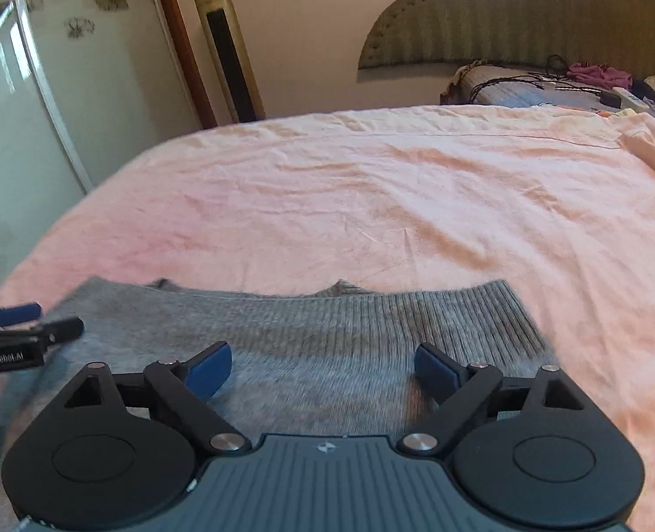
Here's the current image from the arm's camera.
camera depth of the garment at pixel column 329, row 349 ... 158 mm
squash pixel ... Squash not found
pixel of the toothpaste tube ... Not found
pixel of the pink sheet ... column 373, row 195
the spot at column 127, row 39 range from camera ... 860 mm
